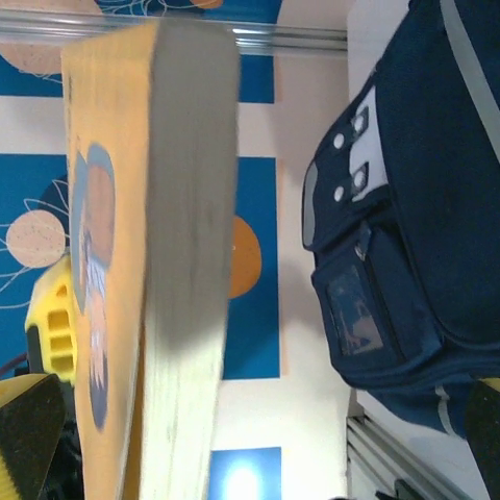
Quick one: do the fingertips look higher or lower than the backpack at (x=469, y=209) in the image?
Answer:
In the image, the fingertips appear lower than the backpack at (x=469, y=209).
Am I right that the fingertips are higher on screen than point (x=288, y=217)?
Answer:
No.
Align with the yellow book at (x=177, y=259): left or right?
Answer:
Left.
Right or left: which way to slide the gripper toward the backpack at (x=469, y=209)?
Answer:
I'm going with right.
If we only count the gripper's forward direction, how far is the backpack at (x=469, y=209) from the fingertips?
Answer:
16.2 cm forward.
